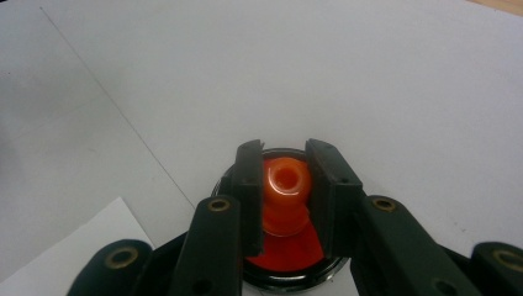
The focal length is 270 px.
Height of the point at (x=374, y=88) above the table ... 0 millimetres
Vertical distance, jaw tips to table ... 34 millimetres
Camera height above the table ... 128 millimetres
